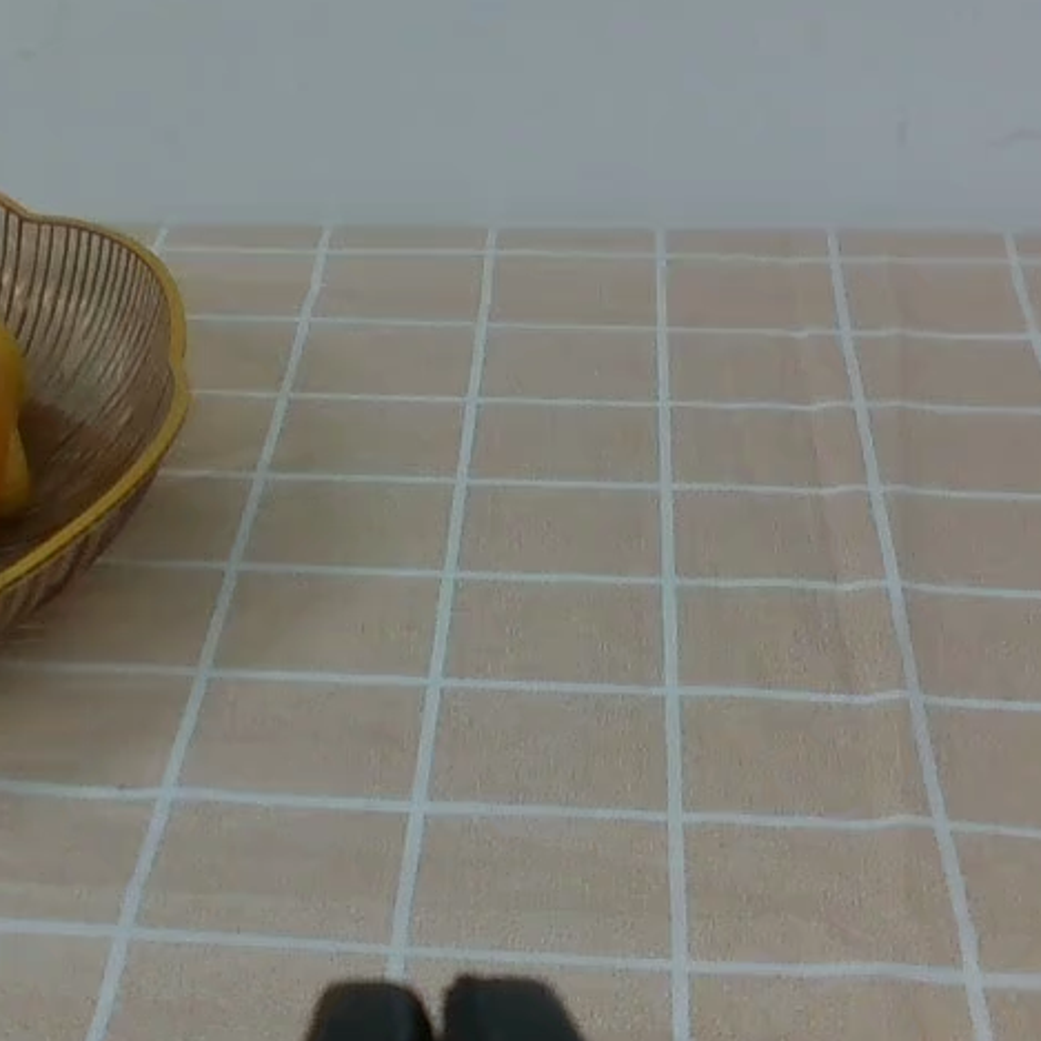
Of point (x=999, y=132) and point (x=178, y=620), point (x=178, y=620) is lower.
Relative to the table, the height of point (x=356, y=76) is 4.2 cm.
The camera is 24.9 cm above the table.
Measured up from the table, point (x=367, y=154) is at 1.8 cm.
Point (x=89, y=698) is 0.0 cm above the table.
